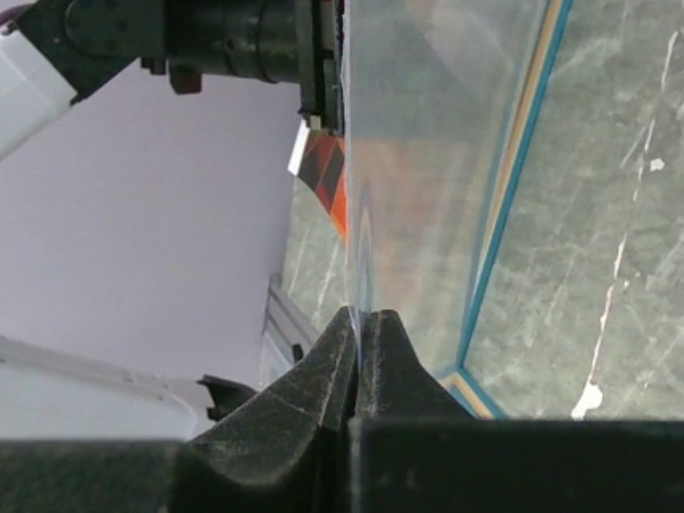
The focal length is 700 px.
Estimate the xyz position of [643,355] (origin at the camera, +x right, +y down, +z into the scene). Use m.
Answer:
(0.147, 0.048, 0.330)

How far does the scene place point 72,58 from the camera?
42.0cm

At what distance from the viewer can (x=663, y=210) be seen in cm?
31.8

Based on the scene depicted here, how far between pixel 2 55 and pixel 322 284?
383 millimetres

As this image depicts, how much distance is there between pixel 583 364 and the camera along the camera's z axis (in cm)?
36.6

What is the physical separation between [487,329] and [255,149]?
1.413 ft

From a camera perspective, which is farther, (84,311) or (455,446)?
(84,311)

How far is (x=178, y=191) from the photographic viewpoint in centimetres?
78.3

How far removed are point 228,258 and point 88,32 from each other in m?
0.441

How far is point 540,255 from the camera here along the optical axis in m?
0.402

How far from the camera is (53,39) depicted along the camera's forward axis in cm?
41.5

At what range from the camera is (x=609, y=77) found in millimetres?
352

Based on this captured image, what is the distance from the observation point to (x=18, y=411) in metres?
0.478

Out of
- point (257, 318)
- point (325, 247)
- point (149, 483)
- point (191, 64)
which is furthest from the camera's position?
point (257, 318)

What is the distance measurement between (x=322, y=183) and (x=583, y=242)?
1.224 ft

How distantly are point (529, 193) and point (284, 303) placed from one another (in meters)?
0.466

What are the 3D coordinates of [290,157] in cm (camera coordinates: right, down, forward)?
(-5.8, -11.5, 81.5)

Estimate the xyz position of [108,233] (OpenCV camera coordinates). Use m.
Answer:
(-0.250, -0.026, 0.770)

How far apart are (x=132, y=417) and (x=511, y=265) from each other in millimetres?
289

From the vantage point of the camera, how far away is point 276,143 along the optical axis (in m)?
0.805

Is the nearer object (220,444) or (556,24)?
(220,444)

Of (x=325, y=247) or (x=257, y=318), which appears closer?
(x=325, y=247)

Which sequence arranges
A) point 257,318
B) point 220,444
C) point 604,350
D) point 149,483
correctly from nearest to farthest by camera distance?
point 149,483 → point 220,444 → point 604,350 → point 257,318
